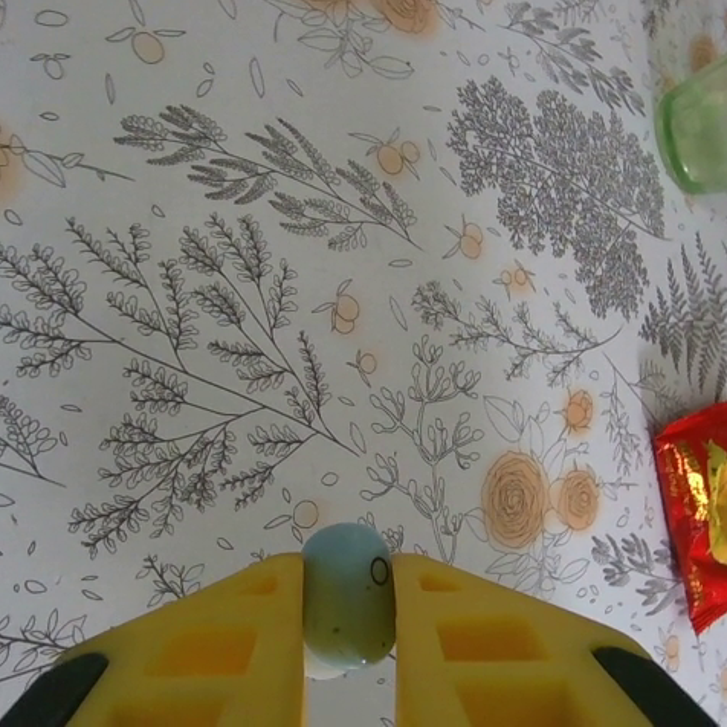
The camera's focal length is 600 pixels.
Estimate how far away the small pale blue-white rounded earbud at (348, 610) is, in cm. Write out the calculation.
Physical span ≈ 2.2 cm
Opposite edges: (348, 523), (348, 669)
Apparent span = 669 − 523 = 146 px
Distance from the camera = focal length × physical span ÷ apparent span = 600 × 2.2 ÷ 146 = 9.0 cm
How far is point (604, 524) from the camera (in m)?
0.271
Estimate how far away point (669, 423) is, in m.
0.291
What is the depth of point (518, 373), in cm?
24.8
